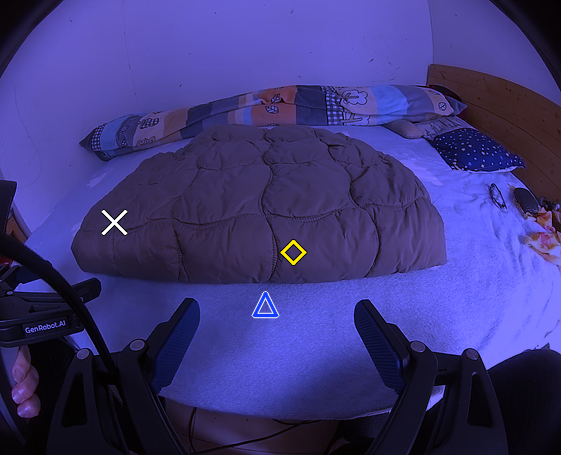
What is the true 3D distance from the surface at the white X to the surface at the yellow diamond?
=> 22.1 cm
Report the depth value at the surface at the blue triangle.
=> 21.7 cm
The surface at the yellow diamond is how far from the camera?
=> 18.7 cm
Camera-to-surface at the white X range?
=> 21.2 cm
